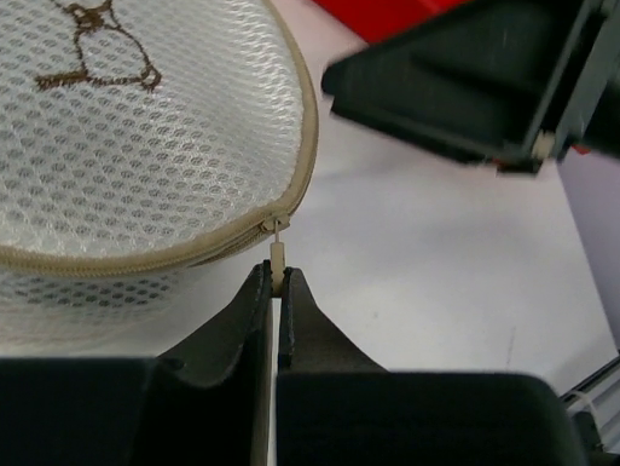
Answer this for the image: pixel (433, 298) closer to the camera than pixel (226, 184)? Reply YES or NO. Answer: NO
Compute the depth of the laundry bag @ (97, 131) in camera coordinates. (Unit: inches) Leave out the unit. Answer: 5.5
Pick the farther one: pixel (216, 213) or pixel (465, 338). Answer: pixel (465, 338)
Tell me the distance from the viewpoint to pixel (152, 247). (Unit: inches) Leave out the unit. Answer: 5.5
